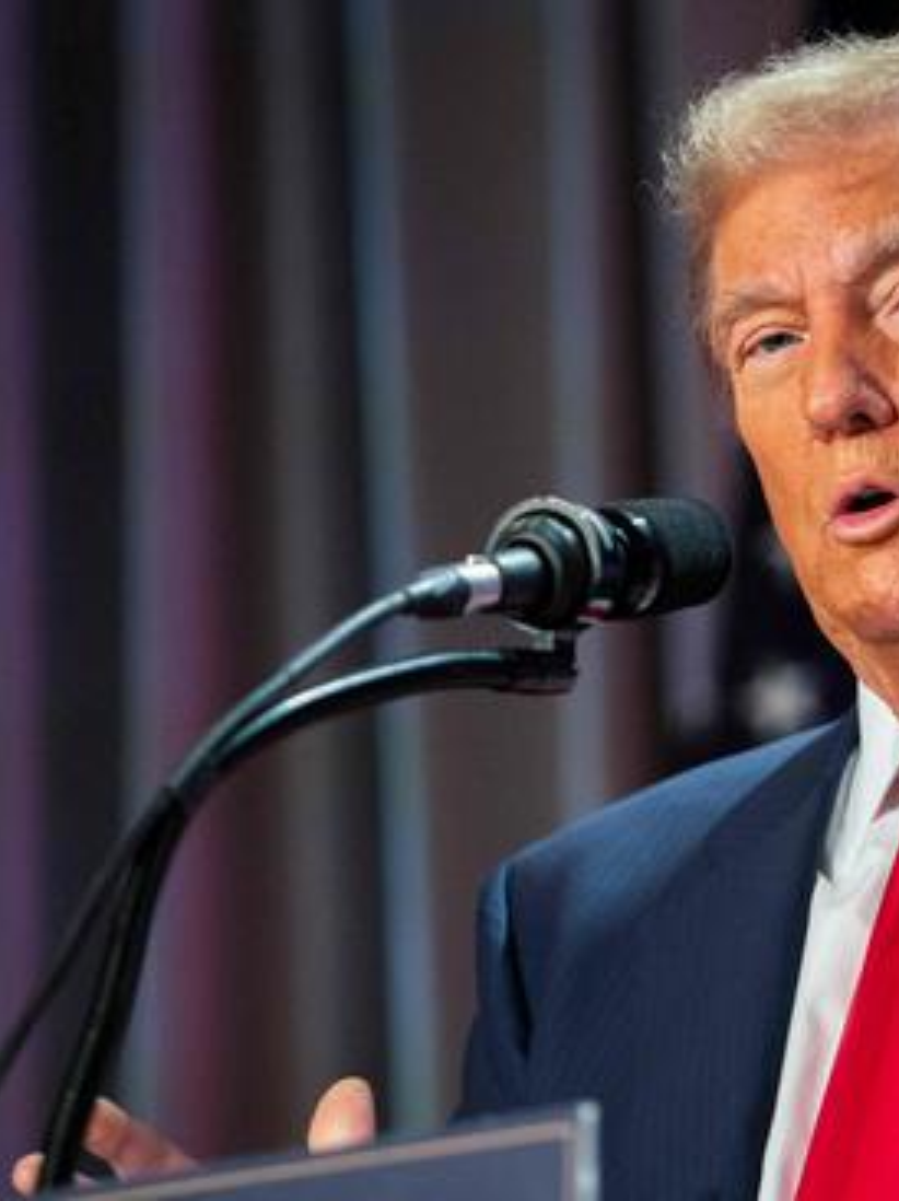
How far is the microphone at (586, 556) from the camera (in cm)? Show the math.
Opposite edges: (411, 581), (728, 581)
Physical span across the view ≈ 20.3 cm
Span in pixels = 728 - 411 = 317 px
Focal length ≈ 6240 px
Distance = focal length * physical span / span in pixels = 6240 * 20.3 / 317 = 399.6 cm
